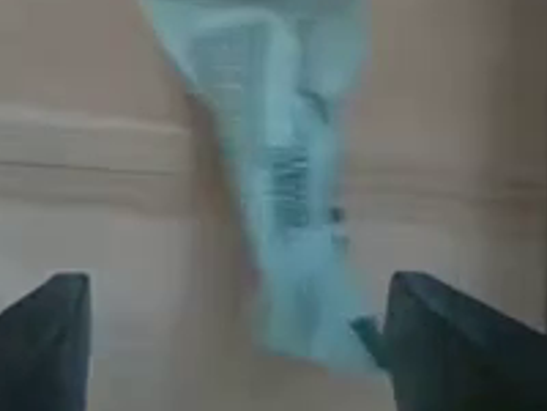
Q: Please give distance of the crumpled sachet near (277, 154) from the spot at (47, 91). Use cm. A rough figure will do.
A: About 3 cm, straight-line.
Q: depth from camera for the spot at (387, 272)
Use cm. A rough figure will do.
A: Roughly 13 cm.
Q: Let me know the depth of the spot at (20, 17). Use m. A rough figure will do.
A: It's 0.12 m away.
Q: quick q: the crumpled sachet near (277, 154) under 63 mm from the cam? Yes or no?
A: No
